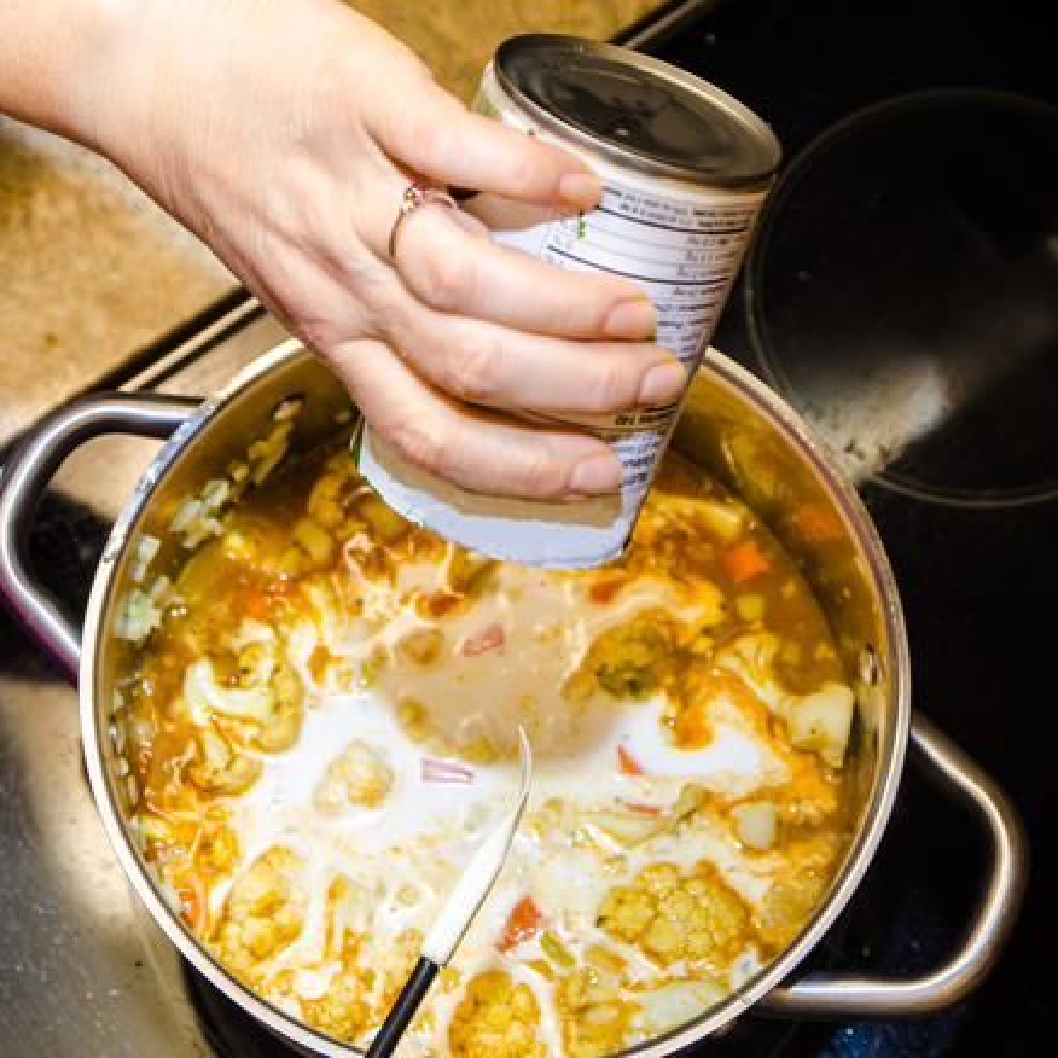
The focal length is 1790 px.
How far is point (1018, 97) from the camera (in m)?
0.66
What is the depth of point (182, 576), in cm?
61.5
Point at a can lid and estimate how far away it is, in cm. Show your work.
Position in the image: (636, 109)
Endpoints: (493, 56), (779, 165)
Apparent size = sqrt((779 - 493)^2 + (165 - 56)^2) = 306 px
True size ≈ 7.4 cm
Distance = focal length * true size / apparent size = 1790 * 7.4 / 306 = 43.3 cm
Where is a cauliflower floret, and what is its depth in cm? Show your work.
Position in the image: (679, 916)
Endpoints: (602, 904), (750, 928)
Apparent size = sqrt((750 - 602)^2 + (928 - 904)^2) = 150 px
True size ≈ 4.7 cm
Distance = focal length * true size / apparent size = 1790 * 4.7 / 150 = 56.1 cm
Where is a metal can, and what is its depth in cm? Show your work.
Position in the image: (631, 233)
Endpoints: (515, 561), (665, 64)
Apparent size = sqrt((665 - 515)^2 + (561 - 64)^2) = 519 px
True size ≈ 12.5 cm
Distance = focal length * true size / apparent size = 1790 * 12.5 / 519 = 43.1 cm
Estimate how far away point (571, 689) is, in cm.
60.6
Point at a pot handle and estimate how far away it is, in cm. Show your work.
Position in the image: (979, 931)
Endpoints: (863, 1018), (1003, 793)
Apparent size = sqrt((1003 - 863)^2 + (1018 - 793)^2) = 265 px
True size ≈ 7.4 cm
Distance = focal length * true size / apparent size = 1790 * 7.4 / 265 = 50.0 cm
